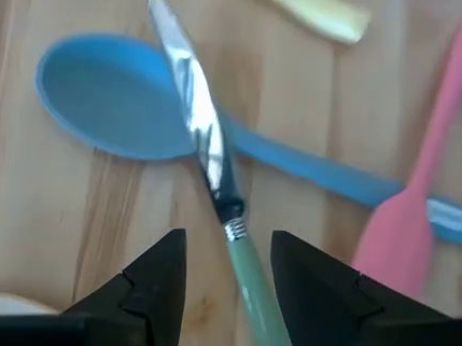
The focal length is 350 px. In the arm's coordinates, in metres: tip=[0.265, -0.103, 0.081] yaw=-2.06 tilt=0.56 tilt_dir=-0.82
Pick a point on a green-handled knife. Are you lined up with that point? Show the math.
Green-handled knife: at (231, 219)
Where the gripper would land: (189, 244)
Error right in the picture ≈ 0.017 m
Error up in the picture ≈ 0.013 m
Picture right, in the arm's axes = (cos(yaw), sin(yaw)) = (cos(-2.06), sin(-2.06)) = (-0.470, -0.883)
Picture up, in the arm's axes = (-sin(yaw), cos(yaw)) = (0.883, -0.470)
Move = error right × picture right + error up × picture up = 0.017 × (-0.470, -0.883) + 0.013 × (0.883, -0.470) = (0.003, -0.021) m
New position = tip + move = (0.265, -0.103) + (0.003, -0.021) = (0.268, -0.124) m
Distance to move = √(0.003² + (-0.021)²) = 0.021 m
Lined up (within 0.02 m)? 0.021 ≥ 0.02, so no
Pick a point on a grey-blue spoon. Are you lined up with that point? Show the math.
Grey-blue spoon: at (115, 94)
Where the gripper would land: (189, 244)
Error right in the picture ≈ -0.041 m
Error up in the picture ≈ 0.072 m
Picture right, in the arm's axes = (cos(yaw), sin(yaw)) = (cos(-2.06), sin(-2.06)) = (-0.470, -0.883)
Picture up, in the arm's axes = (-sin(yaw), cos(yaw)) = (0.883, -0.470)
Move = error right × picture right + error up × picture up = -0.041 × (-0.470, -0.883) + 0.072 × (0.883, -0.470) = (0.083, 0.002) m
New position = tip + move = (0.265, -0.103) + (0.083, 0.002) = (0.348, -0.101) m
Distance to move = √(0.083² + 0.002²) = 0.083 m
Lined up (within 0.02 m)? 0.083 ≥ 0.02, so no
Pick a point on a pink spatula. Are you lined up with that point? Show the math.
Pink spatula: at (411, 206)
Where the gripper would land: (189, 244)
Error right in the picture ≈ 0.113 m
Error up in the picture ≈ 0.019 m
Picture right, in the arm's axes = (cos(yaw), sin(yaw)) = (cos(-2.06), sin(-2.06)) = (-0.470, -0.883)
Picture up, in the arm's axes = (-sin(yaw), cos(yaw)) = (0.883, -0.470)
Move = error right × picture right + error up × picture up = 0.113 × (-0.470, -0.883) + 0.019 × (0.883, -0.470) = (-0.036, -0.109) m
New position = tip + move = (0.265, -0.103) + (-0.036, -0.109) = (0.229, -0.212) m
Distance to move = √((-0.036)² + (-0.109)²) = 0.115 m
Lined up (within 0.02 m)? 0.115 ≥ 0.02, so no
